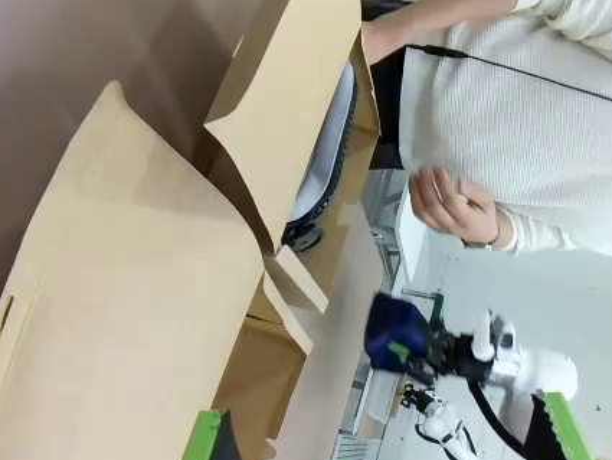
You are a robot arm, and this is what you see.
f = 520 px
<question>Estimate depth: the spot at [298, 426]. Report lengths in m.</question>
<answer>roughly 0.844 m</answer>
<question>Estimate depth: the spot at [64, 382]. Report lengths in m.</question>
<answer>roughly 0.210 m</answer>
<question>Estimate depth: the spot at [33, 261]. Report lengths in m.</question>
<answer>roughly 0.192 m</answer>
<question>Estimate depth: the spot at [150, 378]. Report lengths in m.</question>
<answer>roughly 0.271 m</answer>
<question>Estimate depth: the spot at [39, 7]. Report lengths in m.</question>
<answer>roughly 0.242 m</answer>
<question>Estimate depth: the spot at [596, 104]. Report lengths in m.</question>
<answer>roughly 0.698 m</answer>
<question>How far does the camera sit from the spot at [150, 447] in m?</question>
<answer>roughly 0.276 m</answer>
